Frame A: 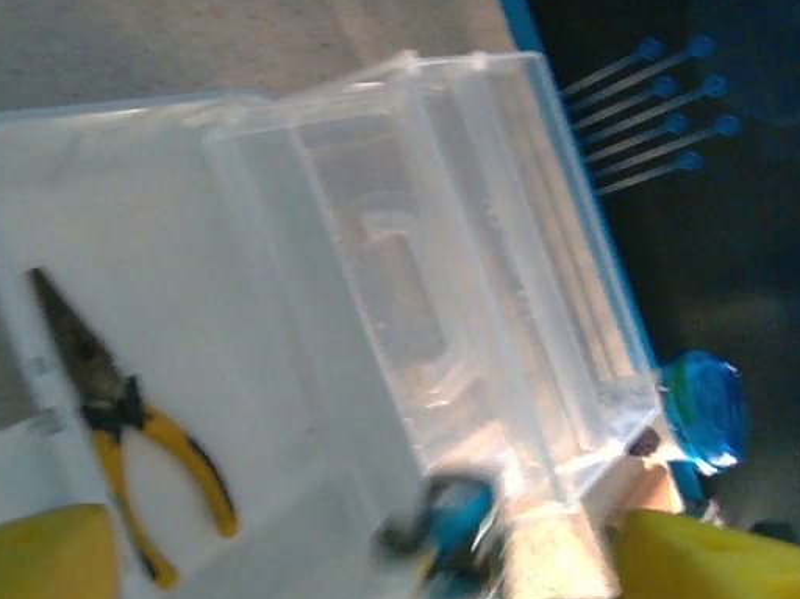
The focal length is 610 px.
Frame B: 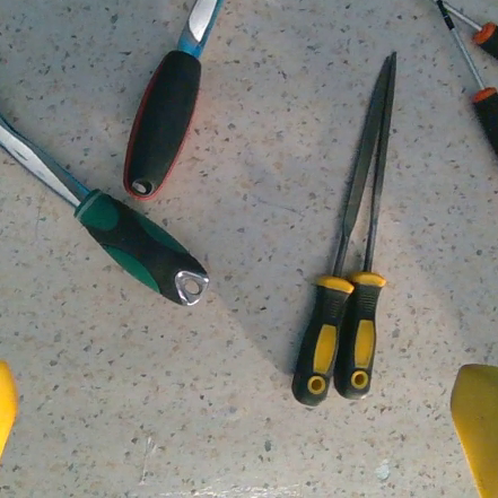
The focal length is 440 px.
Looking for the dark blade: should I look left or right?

right

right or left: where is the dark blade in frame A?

left

